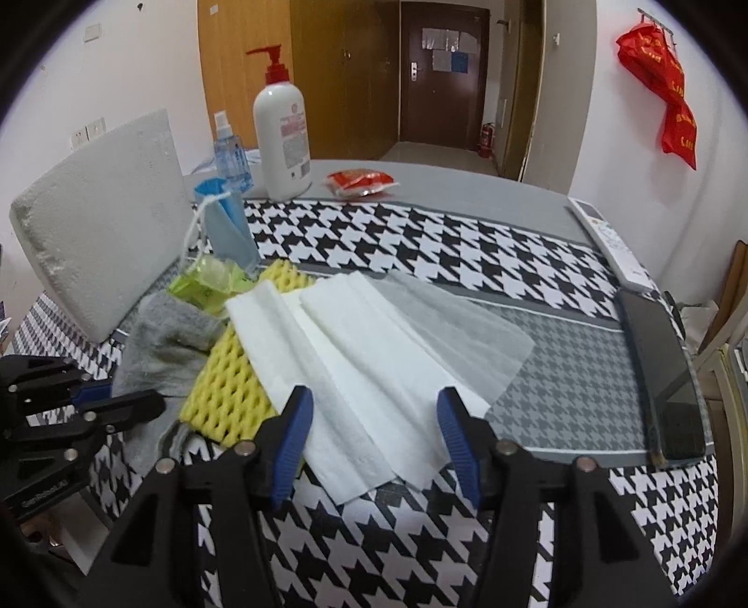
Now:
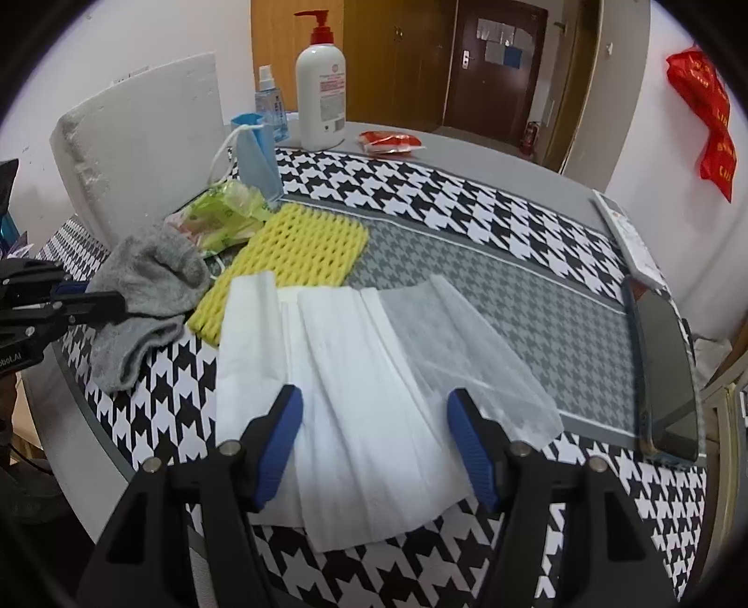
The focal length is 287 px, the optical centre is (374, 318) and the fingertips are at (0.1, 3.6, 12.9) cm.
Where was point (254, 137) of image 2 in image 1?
[222, 207]
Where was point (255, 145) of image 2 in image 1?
[225, 216]
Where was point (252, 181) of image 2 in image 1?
[225, 251]
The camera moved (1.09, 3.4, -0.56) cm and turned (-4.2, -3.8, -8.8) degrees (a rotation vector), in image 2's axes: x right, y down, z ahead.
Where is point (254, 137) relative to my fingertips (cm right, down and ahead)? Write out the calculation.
Match in image 1: (222, 207)
Lens distortion: too large to triangulate
Depth by eye: about 16.4 cm
Right of the camera: about -8.7 cm
Down from the camera: about -13.1 cm
From the fingertips = (right, down, depth) - fingertips = (-8.7, -13.1, 16.4) - (0.1, 3.6, 12.9) = (-8.8, -16.7, 3.5) cm
Is that point where the fingertips would close? no
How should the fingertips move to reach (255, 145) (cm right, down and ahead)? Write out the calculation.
Match in image 1: (225, 216)
Lens distortion: too large to triangulate
Depth by eye: about 17.2 cm
Right of the camera: about -8.8 cm
Down from the camera: about -12.8 cm
From the fingertips = (right, down, depth) - fingertips = (-8.8, -12.8, 17.2) - (0.1, 3.6, 12.9) = (-8.9, -16.4, 4.3) cm
Is that point where the fingertips would close? no
